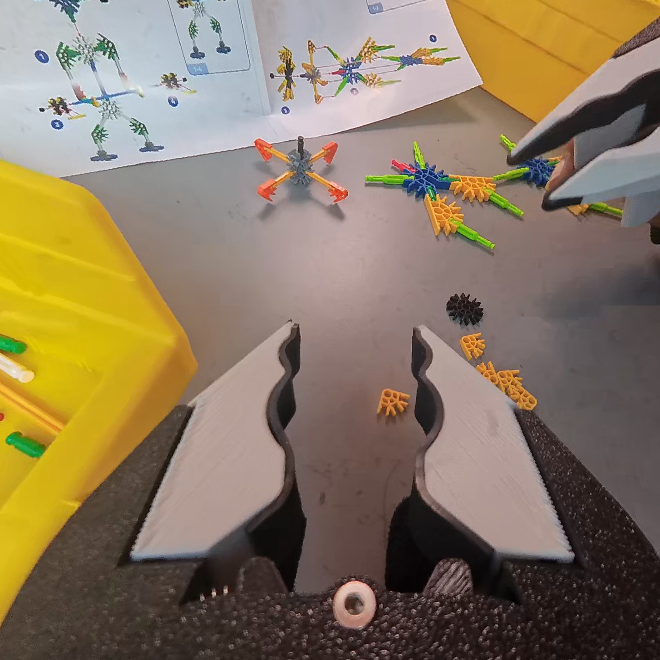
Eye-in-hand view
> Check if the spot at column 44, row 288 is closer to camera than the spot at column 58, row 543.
No.
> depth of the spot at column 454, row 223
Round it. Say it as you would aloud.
Twenty-seven centimetres.
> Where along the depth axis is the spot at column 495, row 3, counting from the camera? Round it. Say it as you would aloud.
Thirty-five centimetres.
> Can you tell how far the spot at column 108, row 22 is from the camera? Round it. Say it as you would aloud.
Twenty-seven centimetres.
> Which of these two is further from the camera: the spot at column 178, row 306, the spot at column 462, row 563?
The spot at column 178, row 306.
